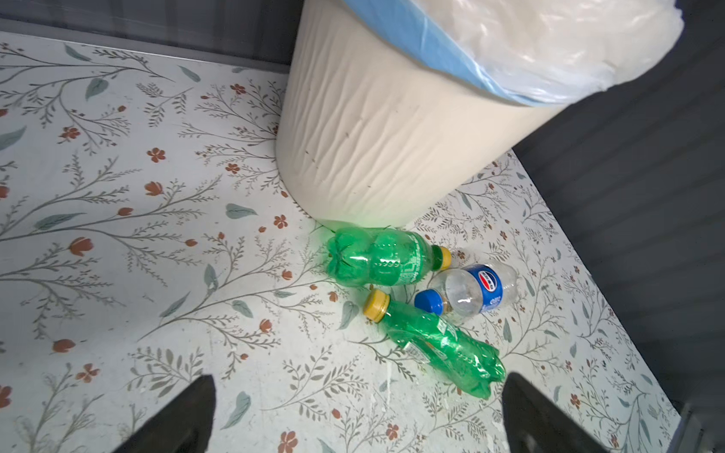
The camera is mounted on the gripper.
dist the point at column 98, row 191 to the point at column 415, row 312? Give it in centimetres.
32.0 cm
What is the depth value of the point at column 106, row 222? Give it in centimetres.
25.3 cm
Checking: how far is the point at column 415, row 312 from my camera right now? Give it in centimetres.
29.9 cm
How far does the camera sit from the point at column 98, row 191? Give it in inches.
10.3 in
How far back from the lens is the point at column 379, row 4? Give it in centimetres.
16.8 cm
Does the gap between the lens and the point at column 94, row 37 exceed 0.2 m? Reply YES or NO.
YES
